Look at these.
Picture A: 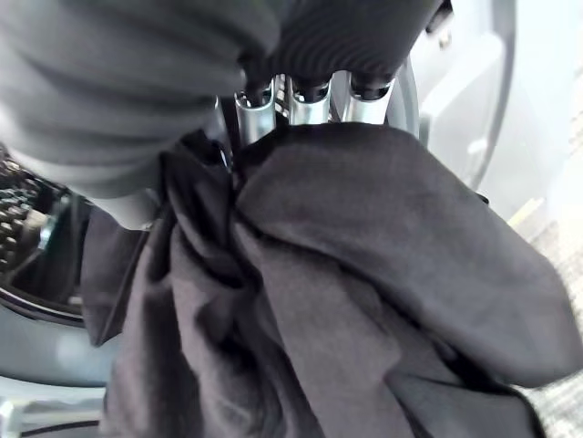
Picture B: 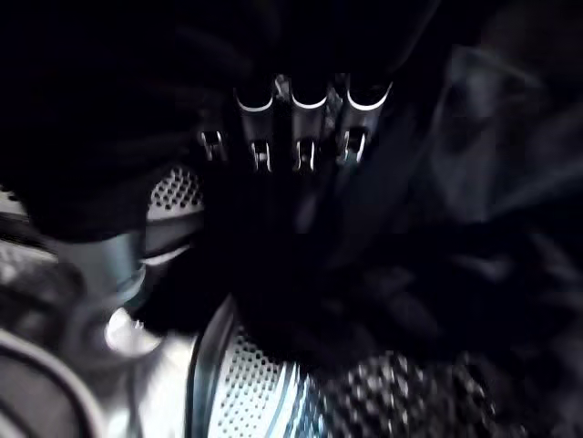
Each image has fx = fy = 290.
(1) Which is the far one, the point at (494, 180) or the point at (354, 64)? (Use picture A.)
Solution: the point at (494, 180)
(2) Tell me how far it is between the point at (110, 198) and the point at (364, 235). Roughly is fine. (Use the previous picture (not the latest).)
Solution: 7 centimetres
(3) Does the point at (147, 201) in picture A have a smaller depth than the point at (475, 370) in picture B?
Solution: no
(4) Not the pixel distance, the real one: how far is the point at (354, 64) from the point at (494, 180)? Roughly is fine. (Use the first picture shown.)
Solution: 27 centimetres
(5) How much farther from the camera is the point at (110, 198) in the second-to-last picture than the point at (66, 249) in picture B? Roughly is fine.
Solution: 2 centimetres
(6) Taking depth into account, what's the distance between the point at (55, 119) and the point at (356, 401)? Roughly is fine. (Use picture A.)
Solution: 9 centimetres
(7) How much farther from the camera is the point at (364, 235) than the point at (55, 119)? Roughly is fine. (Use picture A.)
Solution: 2 centimetres
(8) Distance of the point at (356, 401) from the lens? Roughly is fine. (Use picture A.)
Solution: 7 centimetres
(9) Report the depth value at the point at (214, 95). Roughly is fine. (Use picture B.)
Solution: 6 centimetres
